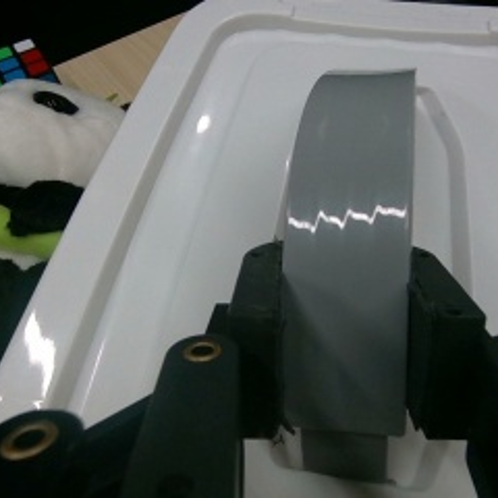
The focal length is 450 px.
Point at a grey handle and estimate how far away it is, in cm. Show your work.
Position in the image: (351, 227)
Edges: (283, 273), (410, 277)
Size in the image = sqrt((410 - 283)**2 + (277 - 273)**2) = 127 px
Actual size ~ 2.7 cm
Distance from the camera = focal length * actual size / size in the image = 450 * 2.7 / 127 = 9.6 cm
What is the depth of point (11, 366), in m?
0.124
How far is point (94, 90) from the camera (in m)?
0.426
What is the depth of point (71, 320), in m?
0.135
